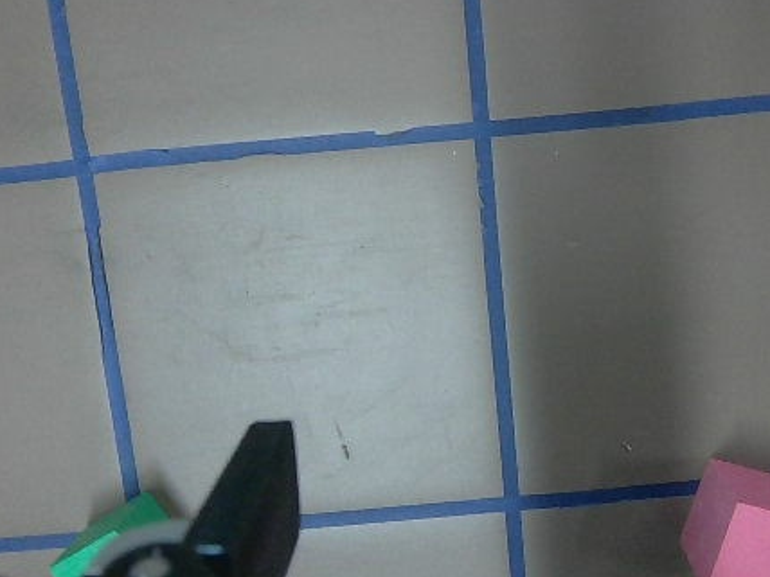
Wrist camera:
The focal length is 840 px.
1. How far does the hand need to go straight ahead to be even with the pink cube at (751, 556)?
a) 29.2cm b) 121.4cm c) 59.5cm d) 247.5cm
a
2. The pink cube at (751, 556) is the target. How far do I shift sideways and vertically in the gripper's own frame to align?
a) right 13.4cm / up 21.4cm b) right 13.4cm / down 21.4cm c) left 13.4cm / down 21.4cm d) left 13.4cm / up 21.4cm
b
